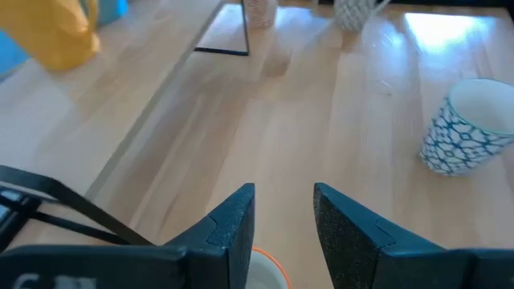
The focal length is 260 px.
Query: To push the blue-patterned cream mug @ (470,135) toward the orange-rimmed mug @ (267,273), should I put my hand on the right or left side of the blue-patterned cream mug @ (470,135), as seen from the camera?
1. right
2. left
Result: 1. right
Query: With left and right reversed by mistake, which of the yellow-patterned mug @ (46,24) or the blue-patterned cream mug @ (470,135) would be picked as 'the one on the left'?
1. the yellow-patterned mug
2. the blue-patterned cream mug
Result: 2. the blue-patterned cream mug
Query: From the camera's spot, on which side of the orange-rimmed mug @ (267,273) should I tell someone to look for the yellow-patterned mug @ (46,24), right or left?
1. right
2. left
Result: 2. left
